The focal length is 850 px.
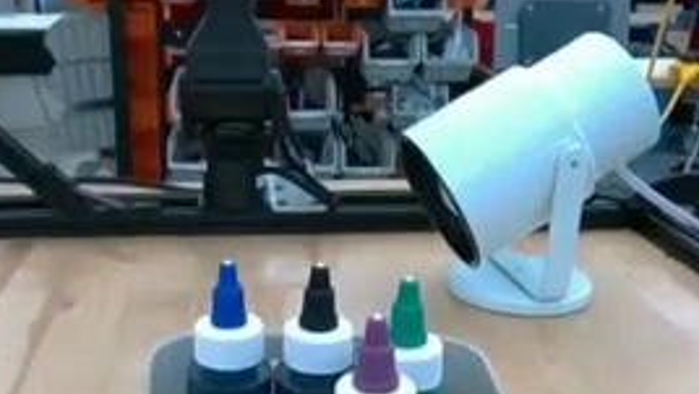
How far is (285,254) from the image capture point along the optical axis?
0.708 metres

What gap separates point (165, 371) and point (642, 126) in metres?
0.380

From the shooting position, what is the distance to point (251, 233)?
0.751m

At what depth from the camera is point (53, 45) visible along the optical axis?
110.44 inches

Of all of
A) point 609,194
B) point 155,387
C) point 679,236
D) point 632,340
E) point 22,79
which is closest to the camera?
point 155,387

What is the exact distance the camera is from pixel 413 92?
2.308 m

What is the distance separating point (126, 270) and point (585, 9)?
1.961 m

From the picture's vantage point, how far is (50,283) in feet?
2.051

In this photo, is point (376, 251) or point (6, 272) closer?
point (6, 272)

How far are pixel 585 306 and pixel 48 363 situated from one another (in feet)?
1.215

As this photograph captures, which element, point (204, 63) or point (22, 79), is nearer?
point (204, 63)

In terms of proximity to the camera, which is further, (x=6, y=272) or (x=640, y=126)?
(x=6, y=272)

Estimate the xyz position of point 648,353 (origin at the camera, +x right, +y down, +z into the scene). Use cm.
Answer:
(18.7, 10.0, 54.6)

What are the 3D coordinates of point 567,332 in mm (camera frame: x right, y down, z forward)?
(143, 91, 573)

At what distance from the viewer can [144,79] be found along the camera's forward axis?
259.4 centimetres

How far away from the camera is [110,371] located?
49.4 cm

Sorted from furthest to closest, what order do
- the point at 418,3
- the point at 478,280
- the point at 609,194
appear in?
the point at 418,3 > the point at 609,194 > the point at 478,280

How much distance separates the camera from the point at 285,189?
2.590 ft

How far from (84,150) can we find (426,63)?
131.8 cm

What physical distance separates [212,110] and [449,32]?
1699 mm

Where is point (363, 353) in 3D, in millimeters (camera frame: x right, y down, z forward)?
(4, 53, 282)

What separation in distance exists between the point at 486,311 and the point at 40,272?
13.54 inches

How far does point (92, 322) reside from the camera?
0.560 metres
